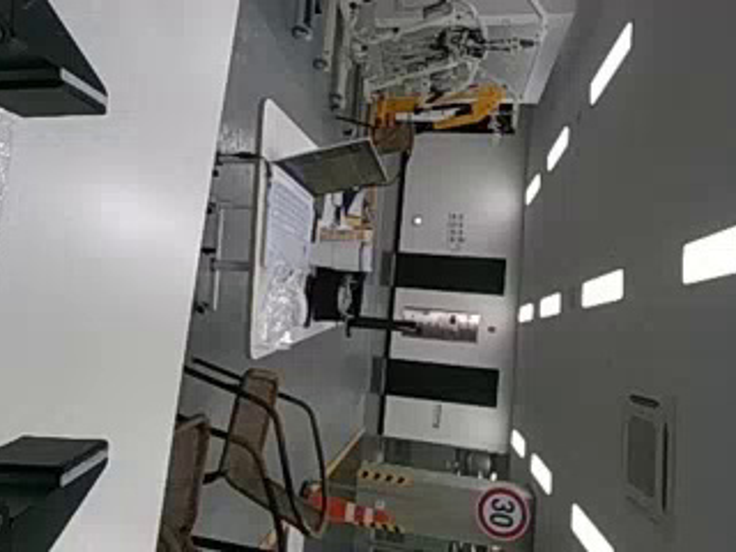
Question: For the log: distance between the spot at pixel (373, 37) and the spot at pixel (304, 129)? (Unit: cm)
Answer: Roughly 165 centimetres

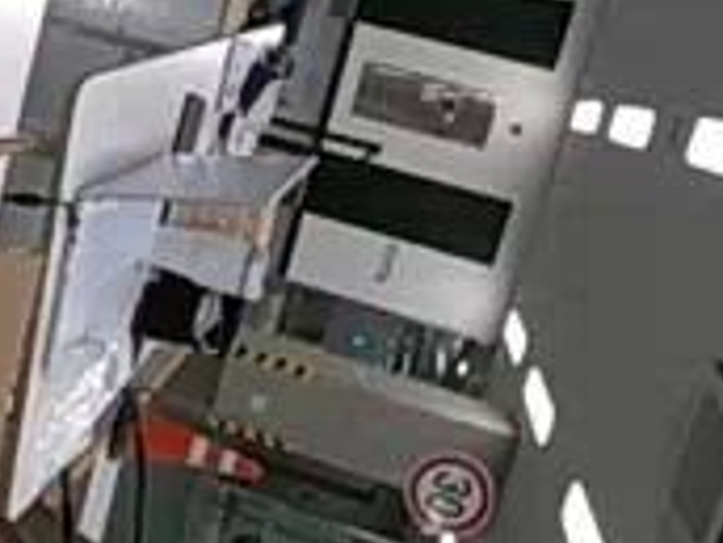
Question: For the log: distance between the round red-rimmed sign at (451, 494) and the spot at pixel (439, 56)? (Unit: cm)
Answer: Roughly 626 centimetres

